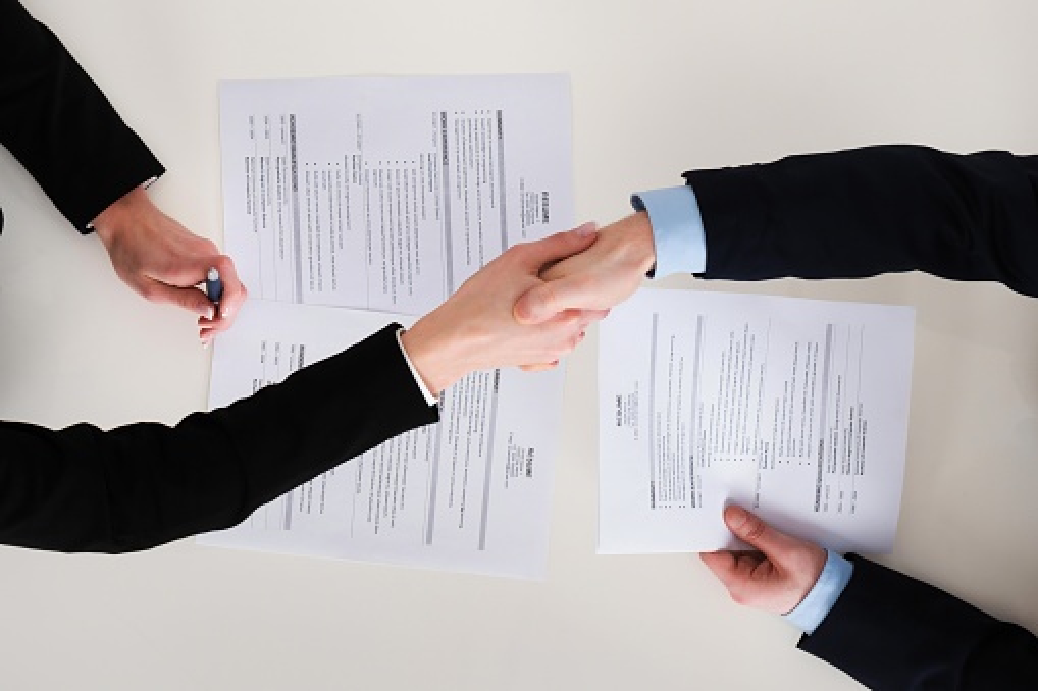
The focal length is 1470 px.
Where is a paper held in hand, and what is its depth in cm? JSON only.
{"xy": [751, 420], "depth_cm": 129.5}
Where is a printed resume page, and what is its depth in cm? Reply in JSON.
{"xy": [410, 471], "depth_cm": 129.0}
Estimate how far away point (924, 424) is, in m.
1.312
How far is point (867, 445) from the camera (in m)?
1.306
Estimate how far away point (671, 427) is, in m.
1.291
